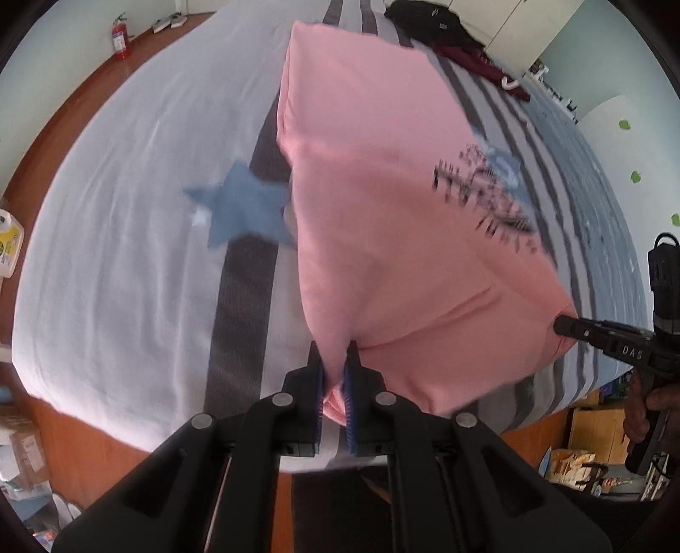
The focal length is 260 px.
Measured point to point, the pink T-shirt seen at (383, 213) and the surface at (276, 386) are 6.0in apart.
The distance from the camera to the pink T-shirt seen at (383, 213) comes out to 7.7in.
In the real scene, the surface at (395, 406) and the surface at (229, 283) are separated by 6.3in, point to point.
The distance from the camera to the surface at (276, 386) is 7.0in.
